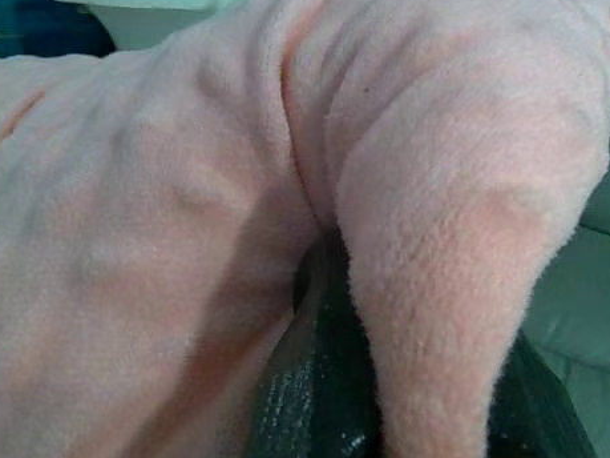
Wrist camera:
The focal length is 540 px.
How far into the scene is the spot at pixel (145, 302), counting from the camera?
9.6 cm.
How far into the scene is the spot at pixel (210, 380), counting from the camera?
9.4 cm.
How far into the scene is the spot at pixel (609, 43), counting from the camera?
12.0 cm.
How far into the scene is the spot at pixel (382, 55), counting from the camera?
8.7 cm.
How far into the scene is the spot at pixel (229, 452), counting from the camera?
8.5 cm.
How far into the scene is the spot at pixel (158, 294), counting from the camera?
9.7 cm.
